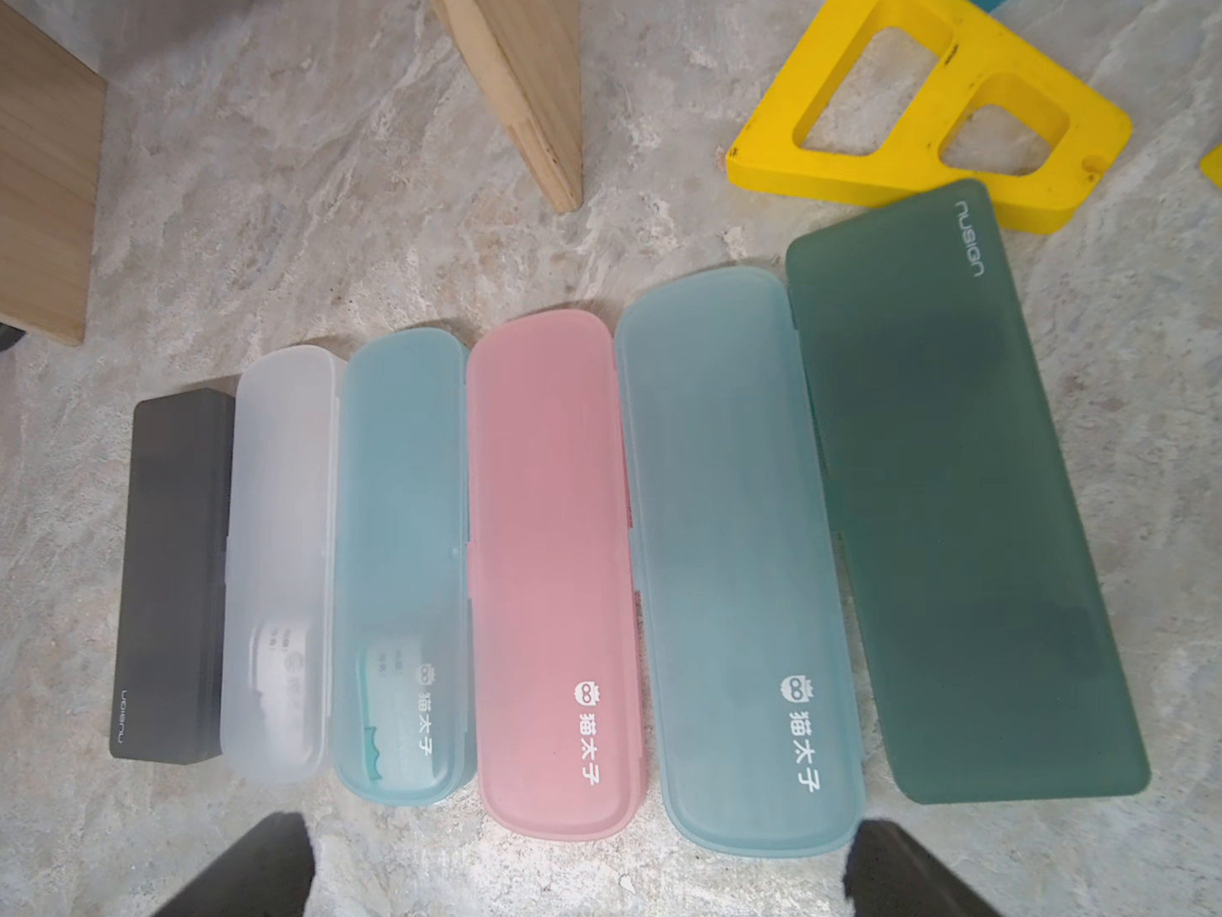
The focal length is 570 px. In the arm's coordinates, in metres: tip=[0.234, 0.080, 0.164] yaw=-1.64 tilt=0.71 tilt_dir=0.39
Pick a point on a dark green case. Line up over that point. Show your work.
Dark green case: at (957, 507)
Where the gripper would land: (705, 712)
Gap right in the image ≈ 0.089 m
Gap up in the image ≈ 0.070 m
Image right, in the arm's axes = (cos(yaw), sin(yaw)) = (cos(-1.64), sin(-1.64)) = (-0.069, -0.998)
Image up, in the arm's axes = (-sin(yaw), cos(yaw)) = (0.998, -0.069)
Move = gap right × image right + gap up × image up = 0.089 × (-0.069, -0.998) + 0.070 × (0.998, -0.069) = (0.064, -0.094) m
New position = tip + move = (0.234, 0.080) + (0.064, -0.094) = (0.298, -0.014) m
Length of the move = √(0.064² + (-0.094)²) = 0.114 m
Lined up to begin with (within 0.02 m)? 0.114 ≥ 0.02, so no
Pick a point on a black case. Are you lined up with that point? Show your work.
Black case: at (174, 579)
Where the gripper would land: (705, 712)
Gap right in the image ≈ -0.299 m
Gap up in the image ≈ 0.051 m
Image right, in the arm's axes = (cos(yaw), sin(yaw)) = (cos(-1.64), sin(-1.64)) = (-0.069, -0.998)
Image up, in the arm's axes = (-sin(yaw), cos(yaw)) = (0.998, -0.069)
Move = gap right × image right + gap up × image up = -0.299 × (-0.069, -0.998) + 0.051 × (0.998, -0.069) = (0.072, 0.295) m
New position = tip + move = (0.234, 0.080) + (0.072, 0.295) = (0.306, 0.375) m
Length of the move = √(0.072² + 0.295²) = 0.304 m
Lined up (within 0.02 m)? 0.304 ≥ 0.02, so no
